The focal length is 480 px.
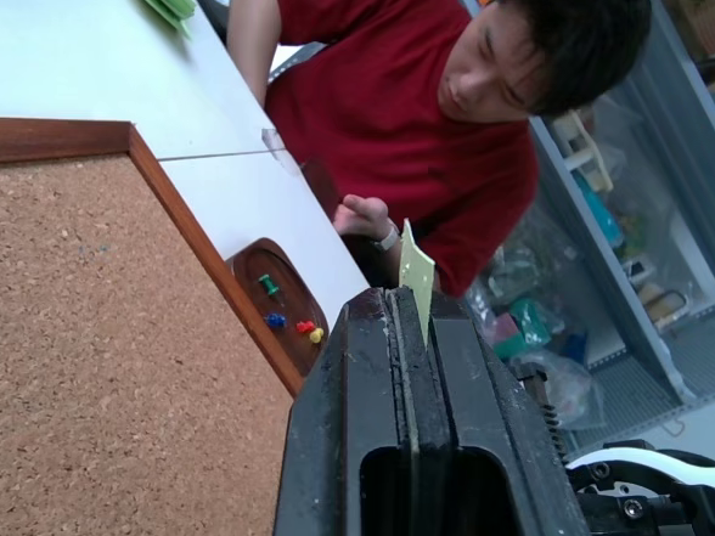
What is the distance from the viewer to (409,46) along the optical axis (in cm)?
74.4

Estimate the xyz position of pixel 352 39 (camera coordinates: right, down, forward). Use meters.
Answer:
(-0.009, -0.365, 0.760)

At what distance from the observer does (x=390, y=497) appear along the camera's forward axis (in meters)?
0.060

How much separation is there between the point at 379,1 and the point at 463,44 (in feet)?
0.574

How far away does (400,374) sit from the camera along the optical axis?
0.066 m

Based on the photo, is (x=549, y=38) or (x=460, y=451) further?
(x=549, y=38)

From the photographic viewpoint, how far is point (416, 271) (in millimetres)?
83

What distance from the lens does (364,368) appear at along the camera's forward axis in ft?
0.218

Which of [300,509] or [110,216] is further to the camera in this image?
[110,216]

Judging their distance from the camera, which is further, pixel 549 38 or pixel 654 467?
pixel 549 38

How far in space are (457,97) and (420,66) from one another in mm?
96

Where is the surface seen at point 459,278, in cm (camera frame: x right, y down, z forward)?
(17.7, 1.9, 84.2)

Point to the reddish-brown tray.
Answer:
[251, 265]

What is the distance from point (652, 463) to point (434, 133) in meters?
0.655

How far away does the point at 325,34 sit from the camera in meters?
0.773

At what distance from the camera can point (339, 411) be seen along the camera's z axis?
0.205 feet

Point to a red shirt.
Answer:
(375,107)

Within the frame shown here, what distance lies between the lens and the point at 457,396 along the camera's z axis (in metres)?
0.063
